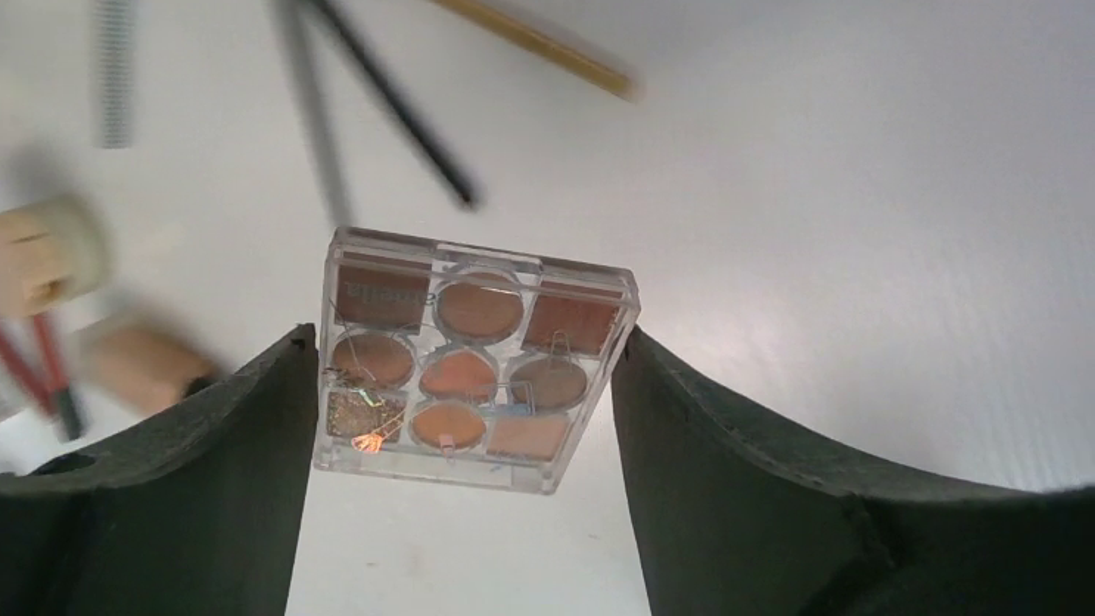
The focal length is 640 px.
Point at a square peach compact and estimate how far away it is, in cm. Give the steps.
Position in the image: (472, 344)
Edge pixels: (321, 346), (602, 388)
Size in the image = sqrt((602 - 321)**2 + (388 - 346)**2) = 284 px
Physical size ~ 5.9 cm
Distance = focal length * physical size / size in the image = 640 * 5.9 / 284 = 13.3 cm
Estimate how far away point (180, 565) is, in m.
0.072
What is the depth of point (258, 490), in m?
0.097
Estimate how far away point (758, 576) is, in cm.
7.2
